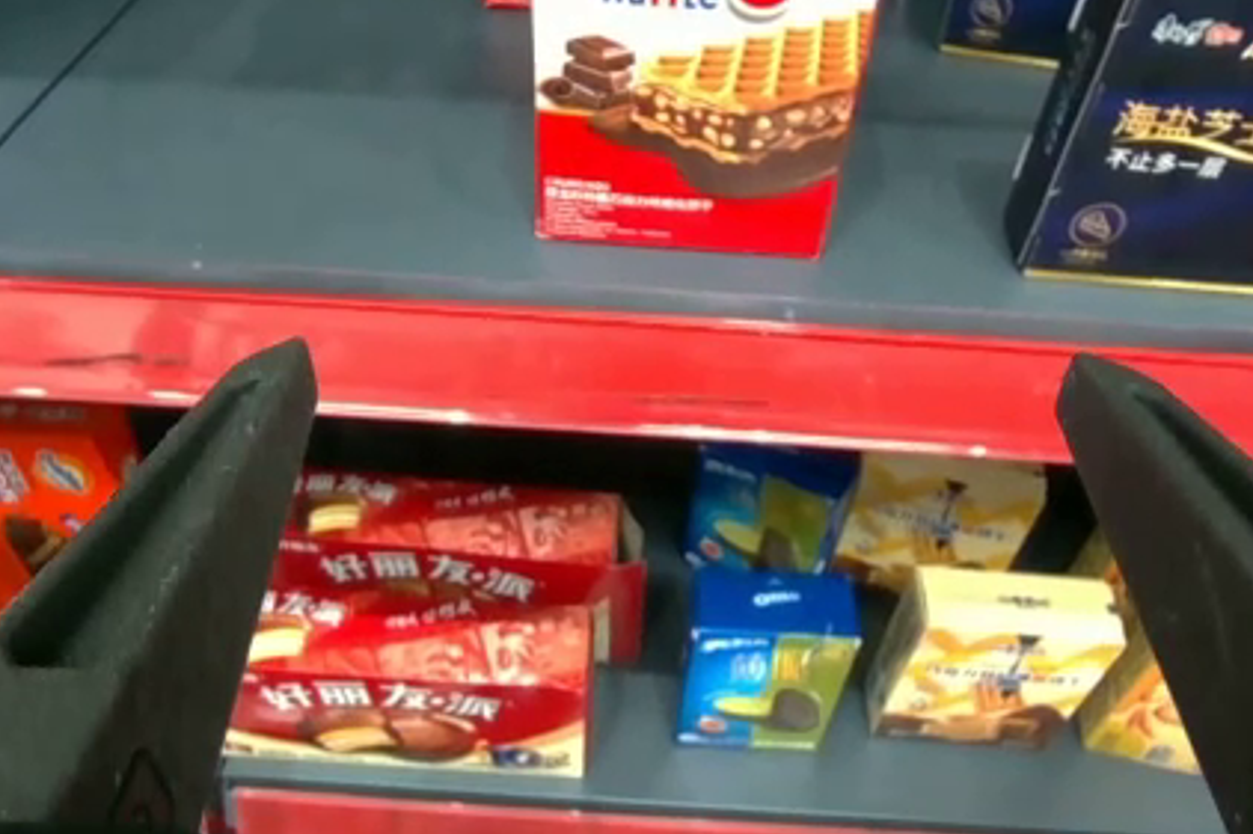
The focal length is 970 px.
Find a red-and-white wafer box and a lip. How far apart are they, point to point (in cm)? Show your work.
Red-and-white wafer box: pixel (705, 51), depth: about 25.8 cm
Lip: pixel (720, 363), depth: about 29.0 cm
Difference in the image plane: about 8.2 cm
Depth difference = 29.0 - 25.8 = 3.2 cm
Straight-line distance = sqrt(difference in the image plane^2 + depth difference^2) = sqrt(8.2^2 + 3.2^2) = 8.8 cm
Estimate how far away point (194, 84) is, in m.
0.368
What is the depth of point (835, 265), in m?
0.306
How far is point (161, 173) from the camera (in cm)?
32.4
